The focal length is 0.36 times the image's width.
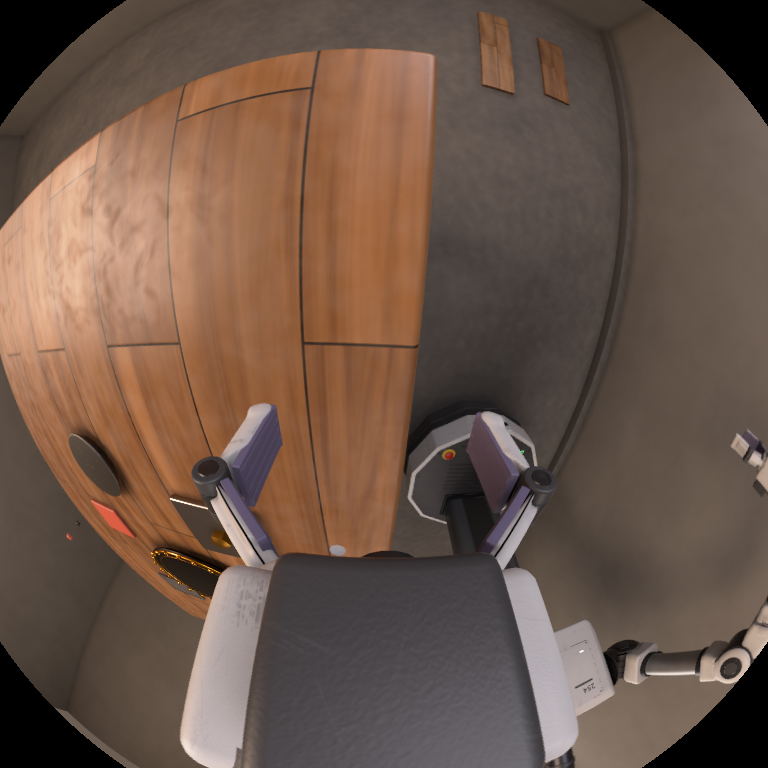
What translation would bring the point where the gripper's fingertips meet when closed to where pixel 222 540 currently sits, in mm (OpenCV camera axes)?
(-224, 199, 169)

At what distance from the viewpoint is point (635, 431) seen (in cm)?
81.2

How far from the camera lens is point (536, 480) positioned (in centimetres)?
8.7

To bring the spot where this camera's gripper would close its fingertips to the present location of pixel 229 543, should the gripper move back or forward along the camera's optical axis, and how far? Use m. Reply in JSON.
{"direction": "forward", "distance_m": 0.176}

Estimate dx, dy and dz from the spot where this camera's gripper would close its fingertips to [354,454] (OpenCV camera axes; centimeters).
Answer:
(-2.4, 4.5, 12.3)

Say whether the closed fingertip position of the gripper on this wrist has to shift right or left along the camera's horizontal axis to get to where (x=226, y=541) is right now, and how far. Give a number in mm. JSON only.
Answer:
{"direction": "left", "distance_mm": 220}

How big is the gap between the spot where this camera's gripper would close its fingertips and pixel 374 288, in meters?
0.104

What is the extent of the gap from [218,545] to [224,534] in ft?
0.073

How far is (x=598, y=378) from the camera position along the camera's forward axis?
1.060 meters

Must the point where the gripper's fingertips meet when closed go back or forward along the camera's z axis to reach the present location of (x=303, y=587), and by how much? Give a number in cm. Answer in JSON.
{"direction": "back", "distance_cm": 10.8}

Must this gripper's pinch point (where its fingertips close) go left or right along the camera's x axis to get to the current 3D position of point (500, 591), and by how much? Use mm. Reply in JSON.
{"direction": "right", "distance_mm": 19}

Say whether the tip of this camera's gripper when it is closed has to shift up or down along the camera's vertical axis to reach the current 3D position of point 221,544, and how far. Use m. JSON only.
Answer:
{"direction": "down", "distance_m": 0.207}

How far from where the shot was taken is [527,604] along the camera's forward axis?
1.52 inches

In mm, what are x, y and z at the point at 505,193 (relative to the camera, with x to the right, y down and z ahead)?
(431, -676, 763)

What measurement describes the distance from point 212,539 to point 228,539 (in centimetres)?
2.5

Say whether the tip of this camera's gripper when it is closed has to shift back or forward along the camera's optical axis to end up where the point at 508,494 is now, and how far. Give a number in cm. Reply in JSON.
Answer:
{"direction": "back", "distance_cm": 3.7}

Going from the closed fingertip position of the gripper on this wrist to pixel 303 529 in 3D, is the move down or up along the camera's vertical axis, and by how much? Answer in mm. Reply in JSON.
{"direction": "down", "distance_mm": 168}

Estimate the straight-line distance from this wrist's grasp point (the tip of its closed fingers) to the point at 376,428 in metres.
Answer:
0.111

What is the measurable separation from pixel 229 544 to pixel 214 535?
25 millimetres

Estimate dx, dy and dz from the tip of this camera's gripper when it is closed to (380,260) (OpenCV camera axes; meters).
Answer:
(0.001, -0.107, 0.045)
